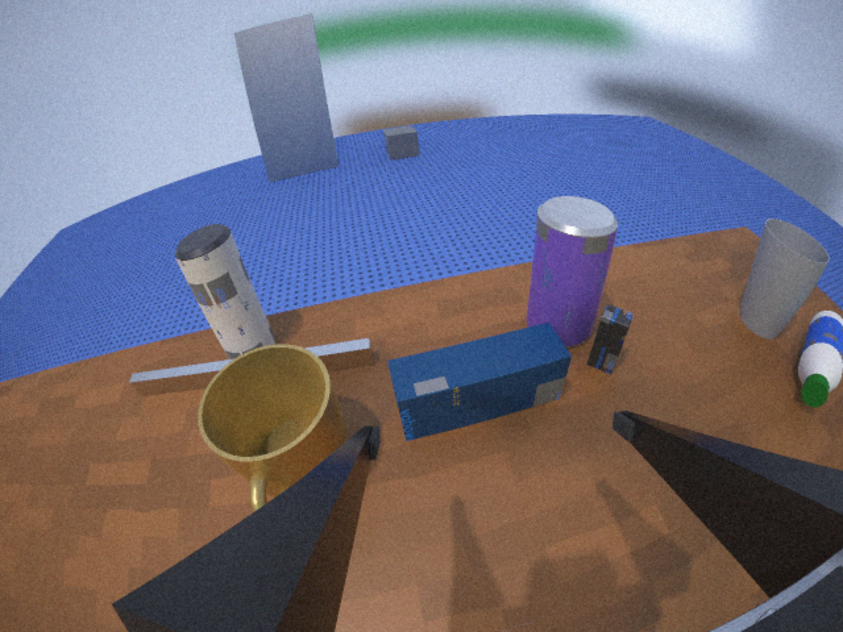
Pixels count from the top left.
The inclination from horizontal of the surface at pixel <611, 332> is 90°.
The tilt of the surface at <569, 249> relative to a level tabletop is 90°.
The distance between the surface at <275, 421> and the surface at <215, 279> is 5 inches.
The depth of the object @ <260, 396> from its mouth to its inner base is 3 inches.
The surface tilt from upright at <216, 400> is 1°.
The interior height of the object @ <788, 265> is 4 inches.
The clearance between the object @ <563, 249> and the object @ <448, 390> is 1 inch.
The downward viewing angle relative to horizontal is 41°.
